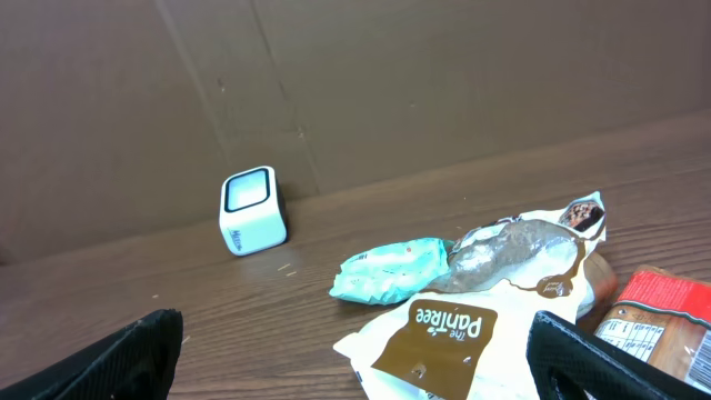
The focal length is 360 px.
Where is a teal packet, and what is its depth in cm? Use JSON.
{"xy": [391, 271], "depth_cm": 36.8}
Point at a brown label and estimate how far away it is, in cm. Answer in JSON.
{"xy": [433, 350], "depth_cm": 23.1}
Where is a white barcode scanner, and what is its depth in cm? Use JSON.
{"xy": [252, 207], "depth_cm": 52.7}
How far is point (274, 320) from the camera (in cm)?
39.1
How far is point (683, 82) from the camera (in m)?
0.52
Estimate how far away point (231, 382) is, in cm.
33.1
